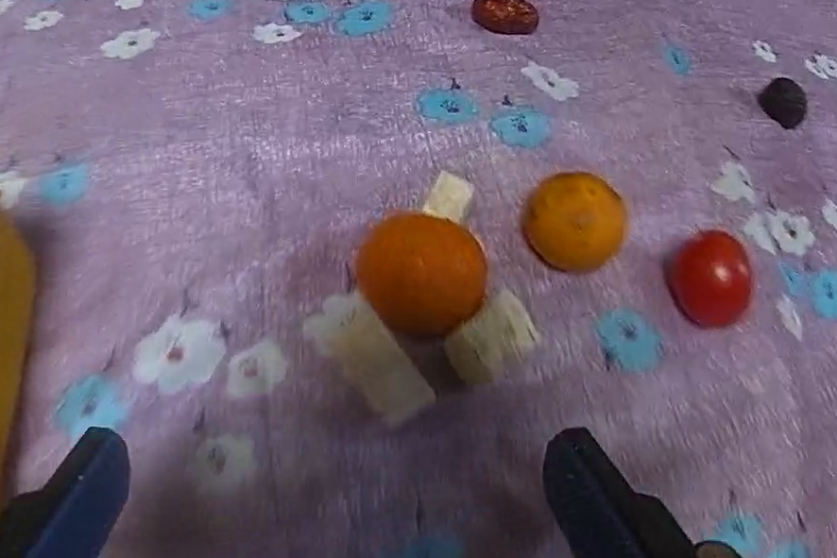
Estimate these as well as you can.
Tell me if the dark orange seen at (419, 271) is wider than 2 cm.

Yes.

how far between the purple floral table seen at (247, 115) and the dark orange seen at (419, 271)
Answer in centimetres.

10.0 cm

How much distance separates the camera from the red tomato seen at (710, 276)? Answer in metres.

Estimated at 0.149 m.

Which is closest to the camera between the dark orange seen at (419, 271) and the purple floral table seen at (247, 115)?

The closer one is the dark orange.

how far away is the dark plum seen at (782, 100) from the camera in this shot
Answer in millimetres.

Somewhere near 208 mm.

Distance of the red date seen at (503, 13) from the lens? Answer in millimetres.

225 mm.

